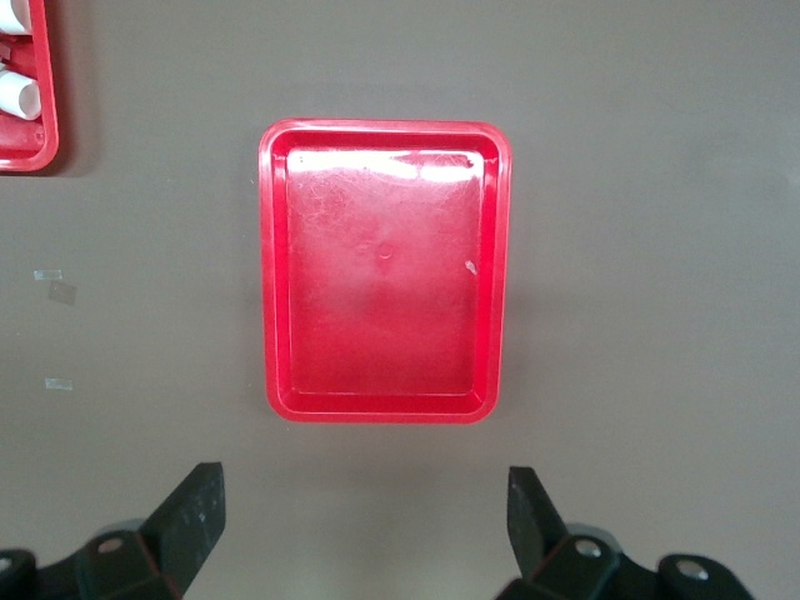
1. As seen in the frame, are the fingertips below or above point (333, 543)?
above
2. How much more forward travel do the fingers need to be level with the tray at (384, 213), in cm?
~39.3 cm
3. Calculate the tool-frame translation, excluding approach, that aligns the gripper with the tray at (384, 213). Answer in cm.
left 0.7 cm; up 11.4 cm
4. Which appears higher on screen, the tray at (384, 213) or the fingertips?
the tray at (384, 213)
